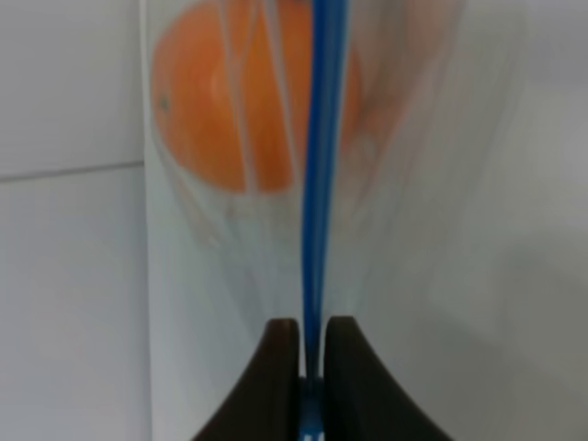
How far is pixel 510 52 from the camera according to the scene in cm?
18.6

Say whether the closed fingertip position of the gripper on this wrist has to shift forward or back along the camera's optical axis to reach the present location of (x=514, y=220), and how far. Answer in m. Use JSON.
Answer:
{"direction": "forward", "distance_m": 0.070}

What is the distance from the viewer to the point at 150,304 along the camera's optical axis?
22.62 inches

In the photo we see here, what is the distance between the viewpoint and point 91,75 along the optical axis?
1.454 feet

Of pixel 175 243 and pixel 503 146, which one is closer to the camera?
pixel 503 146

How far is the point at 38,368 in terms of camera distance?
0.532 metres

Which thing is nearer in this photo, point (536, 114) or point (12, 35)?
point (536, 114)

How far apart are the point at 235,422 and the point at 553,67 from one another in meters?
0.148

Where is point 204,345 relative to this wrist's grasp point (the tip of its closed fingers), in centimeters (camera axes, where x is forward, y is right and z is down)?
(36.1, -8.6, 7.6)

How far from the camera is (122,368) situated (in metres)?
0.586

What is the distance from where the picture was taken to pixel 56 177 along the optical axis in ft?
1.530

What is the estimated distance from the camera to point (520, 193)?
190 mm

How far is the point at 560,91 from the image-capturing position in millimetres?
173

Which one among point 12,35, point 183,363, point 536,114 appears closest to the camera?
point 536,114

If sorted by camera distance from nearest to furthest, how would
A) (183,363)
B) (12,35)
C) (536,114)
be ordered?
(536,114) < (12,35) < (183,363)

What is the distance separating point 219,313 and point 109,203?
0.490 ft

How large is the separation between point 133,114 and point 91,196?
81 mm

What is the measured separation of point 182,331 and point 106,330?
90 millimetres

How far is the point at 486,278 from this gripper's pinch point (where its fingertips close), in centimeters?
10.9

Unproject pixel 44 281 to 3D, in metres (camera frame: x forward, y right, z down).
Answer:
(0.501, -0.227, 0.051)

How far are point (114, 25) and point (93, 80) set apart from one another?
0.151 feet

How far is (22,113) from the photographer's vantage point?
0.426 m

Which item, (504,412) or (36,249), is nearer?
(504,412)

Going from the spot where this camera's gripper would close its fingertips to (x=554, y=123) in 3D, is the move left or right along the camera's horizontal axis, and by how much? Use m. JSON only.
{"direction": "right", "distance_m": 0.077}

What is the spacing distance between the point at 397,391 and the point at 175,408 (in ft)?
1.757

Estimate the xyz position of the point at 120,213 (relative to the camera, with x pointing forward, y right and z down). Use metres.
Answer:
(0.512, -0.163, -0.009)

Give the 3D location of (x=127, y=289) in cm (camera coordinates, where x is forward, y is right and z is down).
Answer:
(55.0, -16.9, 6.5)
